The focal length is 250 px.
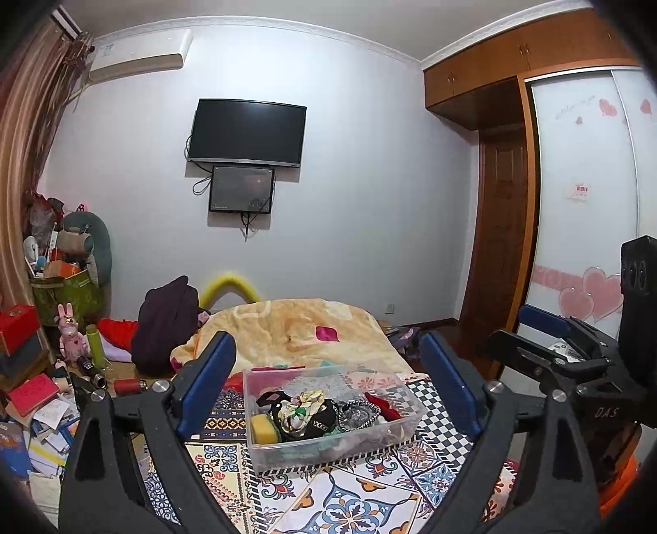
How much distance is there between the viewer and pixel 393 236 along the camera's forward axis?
77.07 inches

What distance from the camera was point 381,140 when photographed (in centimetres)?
175.8

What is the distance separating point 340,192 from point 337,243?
363mm

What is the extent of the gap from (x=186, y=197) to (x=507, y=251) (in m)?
2.514

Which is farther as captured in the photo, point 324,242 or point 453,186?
point 453,186

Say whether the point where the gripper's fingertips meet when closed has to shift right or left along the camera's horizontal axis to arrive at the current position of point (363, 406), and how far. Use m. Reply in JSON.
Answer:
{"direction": "right", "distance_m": 0.049}

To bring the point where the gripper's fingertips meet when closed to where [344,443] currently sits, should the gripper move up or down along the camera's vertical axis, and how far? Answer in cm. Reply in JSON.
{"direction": "down", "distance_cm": 20.4}

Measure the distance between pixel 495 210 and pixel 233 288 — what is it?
2.294 meters

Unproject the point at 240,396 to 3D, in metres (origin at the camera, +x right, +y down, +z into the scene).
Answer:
(-0.197, 0.290, 0.478)

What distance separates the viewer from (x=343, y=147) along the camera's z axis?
1676 millimetres

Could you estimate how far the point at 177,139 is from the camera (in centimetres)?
128.4

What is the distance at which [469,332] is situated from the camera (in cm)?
218.8

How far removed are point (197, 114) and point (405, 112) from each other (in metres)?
1.606

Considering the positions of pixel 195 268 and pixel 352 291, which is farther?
pixel 352 291

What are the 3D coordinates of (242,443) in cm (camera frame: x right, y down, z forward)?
(-13.3, 27.4, 30.0)

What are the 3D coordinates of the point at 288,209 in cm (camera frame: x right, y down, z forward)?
(-27.5, -36.9, 164.4)

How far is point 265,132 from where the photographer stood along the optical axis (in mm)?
1416

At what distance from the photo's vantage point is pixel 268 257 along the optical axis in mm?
1668

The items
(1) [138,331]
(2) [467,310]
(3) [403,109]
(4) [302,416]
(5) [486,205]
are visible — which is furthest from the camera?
(2) [467,310]

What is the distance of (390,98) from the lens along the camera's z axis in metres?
1.712

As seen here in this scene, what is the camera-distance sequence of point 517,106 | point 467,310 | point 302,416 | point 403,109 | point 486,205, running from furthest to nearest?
point 467,310 → point 486,205 → point 403,109 → point 517,106 → point 302,416

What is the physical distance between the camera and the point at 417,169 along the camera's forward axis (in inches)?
75.32

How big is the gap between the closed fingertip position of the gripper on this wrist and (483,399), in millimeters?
84

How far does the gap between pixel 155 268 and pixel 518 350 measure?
5.954 ft

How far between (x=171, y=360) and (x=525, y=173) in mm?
2572

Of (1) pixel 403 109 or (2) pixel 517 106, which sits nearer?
(2) pixel 517 106

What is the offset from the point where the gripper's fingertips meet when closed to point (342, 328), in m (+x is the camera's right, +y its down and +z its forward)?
(0.051, 0.213, 0.837)
